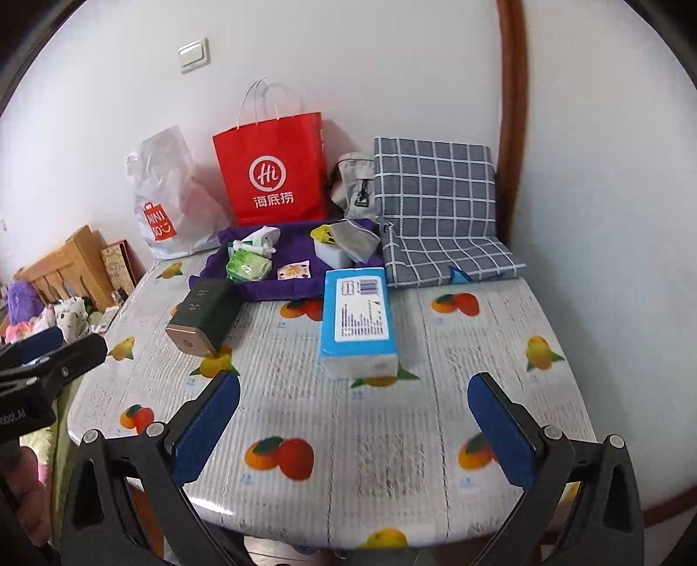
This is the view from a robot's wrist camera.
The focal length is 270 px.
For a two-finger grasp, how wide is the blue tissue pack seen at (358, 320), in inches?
3.5
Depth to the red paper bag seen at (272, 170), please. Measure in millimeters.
520
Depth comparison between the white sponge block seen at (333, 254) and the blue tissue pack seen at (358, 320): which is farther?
white sponge block
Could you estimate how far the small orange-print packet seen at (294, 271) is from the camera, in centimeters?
50.1
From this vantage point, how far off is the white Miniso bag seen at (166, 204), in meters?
0.461
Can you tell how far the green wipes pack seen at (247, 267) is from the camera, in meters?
0.463
